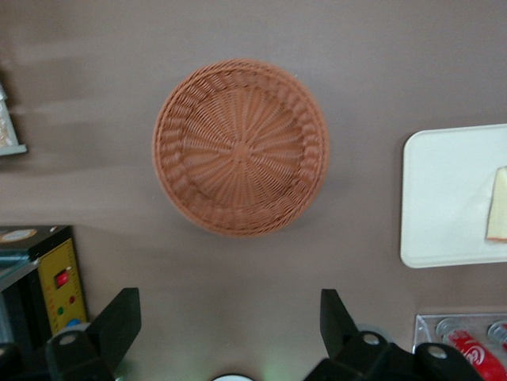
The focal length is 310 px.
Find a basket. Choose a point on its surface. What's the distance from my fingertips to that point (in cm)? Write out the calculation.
Where the fingertips would meet: at (232, 293), depth ≈ 16.3 cm
Basket: at (242, 139), depth ≈ 54.7 cm
Ahead = object depth − fingertip depth = 54.7 − 16.3 = 38.4 cm
Right of the fingertips ≈ -1.2 cm
Down from the fingertips ≈ -15.1 cm
Total distance = √(ahead² + right² + down²) = √(38.4² + (-1.2)² + (-15.1)²) = 41.3 cm
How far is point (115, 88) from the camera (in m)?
0.539
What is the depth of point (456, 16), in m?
0.499
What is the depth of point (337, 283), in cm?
62.2
